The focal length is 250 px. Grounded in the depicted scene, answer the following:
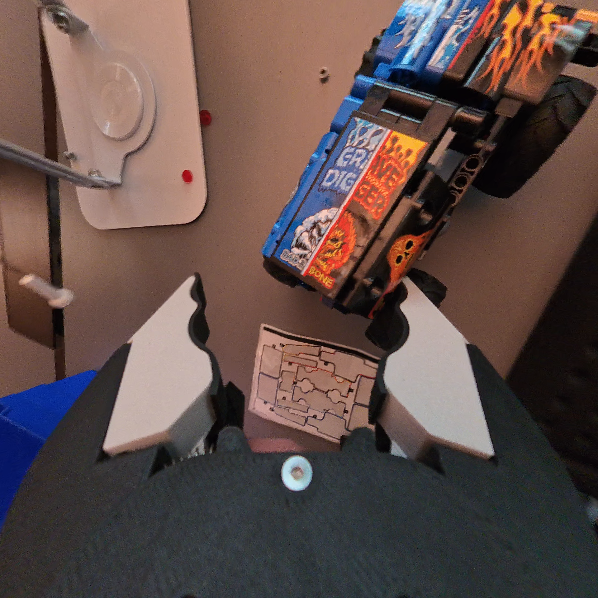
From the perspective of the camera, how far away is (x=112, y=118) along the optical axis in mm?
244

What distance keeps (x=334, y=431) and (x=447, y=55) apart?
284 millimetres

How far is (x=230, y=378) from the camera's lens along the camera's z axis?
11.23 inches

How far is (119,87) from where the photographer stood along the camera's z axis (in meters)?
0.235

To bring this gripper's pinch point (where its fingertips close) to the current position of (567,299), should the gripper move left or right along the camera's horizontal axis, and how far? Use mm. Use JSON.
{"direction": "right", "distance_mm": 185}

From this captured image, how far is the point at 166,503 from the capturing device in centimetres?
4.5

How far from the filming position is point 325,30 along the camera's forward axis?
189mm

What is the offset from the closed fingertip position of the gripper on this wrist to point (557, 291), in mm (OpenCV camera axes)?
(184, 10, 27)

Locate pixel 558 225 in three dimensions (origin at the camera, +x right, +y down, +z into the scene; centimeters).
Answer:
(18.0, -5.1, 17.5)

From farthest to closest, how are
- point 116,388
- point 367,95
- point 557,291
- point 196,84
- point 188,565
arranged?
point 196,84, point 557,291, point 367,95, point 116,388, point 188,565

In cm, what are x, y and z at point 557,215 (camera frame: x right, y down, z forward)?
(17.9, -5.8, 17.4)

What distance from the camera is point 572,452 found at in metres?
0.184

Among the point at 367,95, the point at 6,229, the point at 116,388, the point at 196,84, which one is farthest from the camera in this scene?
the point at 6,229

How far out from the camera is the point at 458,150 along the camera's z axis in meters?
0.106

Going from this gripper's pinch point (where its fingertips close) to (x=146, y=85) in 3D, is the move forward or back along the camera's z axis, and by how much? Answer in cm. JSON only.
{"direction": "forward", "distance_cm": 7.9}

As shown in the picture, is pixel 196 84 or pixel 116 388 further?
pixel 196 84

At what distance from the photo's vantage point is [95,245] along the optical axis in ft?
0.984

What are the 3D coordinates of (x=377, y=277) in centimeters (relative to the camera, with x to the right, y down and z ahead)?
(3.3, -0.9, 10.6)

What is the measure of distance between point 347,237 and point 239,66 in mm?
214

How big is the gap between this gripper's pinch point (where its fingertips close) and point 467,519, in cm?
12.4

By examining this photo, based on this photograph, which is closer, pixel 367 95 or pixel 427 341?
pixel 427 341

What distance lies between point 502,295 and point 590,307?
4.6 cm

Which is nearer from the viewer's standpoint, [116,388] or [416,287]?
[116,388]

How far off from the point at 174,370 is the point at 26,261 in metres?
0.432

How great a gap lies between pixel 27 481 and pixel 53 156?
388mm

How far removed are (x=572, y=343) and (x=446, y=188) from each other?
0.543 ft

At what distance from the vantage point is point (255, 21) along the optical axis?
20.1 cm
